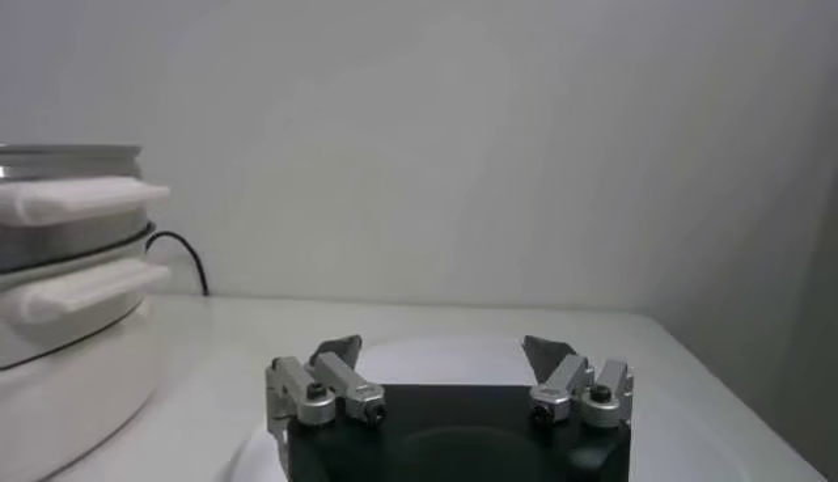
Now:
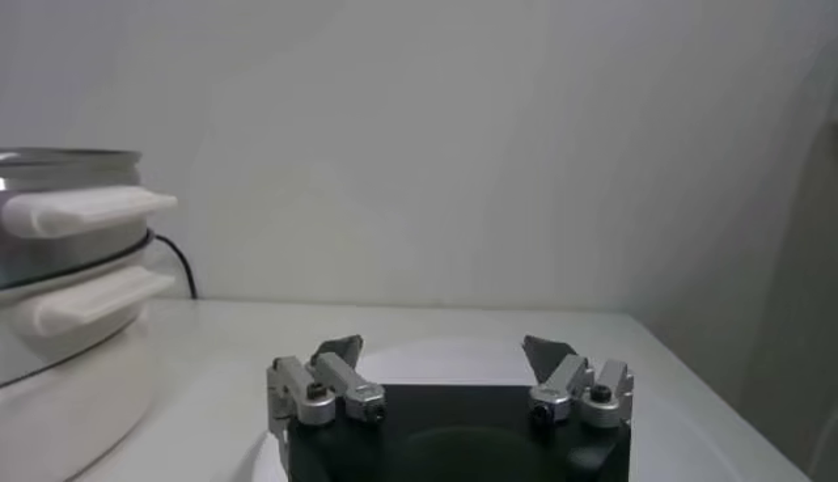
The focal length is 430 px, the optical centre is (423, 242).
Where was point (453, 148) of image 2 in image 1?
[460, 142]
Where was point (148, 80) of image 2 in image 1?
[159, 79]
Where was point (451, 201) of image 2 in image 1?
[458, 196]
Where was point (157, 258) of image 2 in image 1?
[167, 254]
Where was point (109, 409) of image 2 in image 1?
[104, 399]
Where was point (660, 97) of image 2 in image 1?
[676, 85]
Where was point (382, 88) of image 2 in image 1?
[387, 82]
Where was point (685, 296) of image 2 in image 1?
[706, 295]
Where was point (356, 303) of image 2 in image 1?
[363, 300]
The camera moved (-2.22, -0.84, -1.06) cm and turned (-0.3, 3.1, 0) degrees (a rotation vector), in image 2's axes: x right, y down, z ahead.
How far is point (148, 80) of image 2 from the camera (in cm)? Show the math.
In image 1: (159, 79)
Lens distortion: small
Without the rotation = (159, 79) rotated by (0.3, -3.1, 0) degrees = (125, 71)
Parallax in x = 125 - 148 = -23 px
Pixels from centre = 125 - 423 = -298 px
Depth = (focal length × move right - pixels from centre × move ahead) / parallax = (430 × (-2.22) - (-298) × (-1.06)) / (-23) = (-954.6 - 315.88) / (-23) = -1270.48 / (-23) = 55.2 cm
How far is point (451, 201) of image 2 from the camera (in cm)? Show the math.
In image 1: (458, 196)
Lens distortion: small
Without the rotation = (458, 196) rotated by (0.3, -3.1, 0) degrees = (435, 194)
Parallax in x = 435 - 451 = -16 px
Pixels from centre = 435 - 423 = 12 px
Depth = (focal length × move right - pixels from centre × move ahead) / parallax = (430 × (-2.22) - 12 × (-1.06)) / (-16) = (-954.6 - (-12.72)) / (-16) = -941.88 / (-16) = 58.9 cm
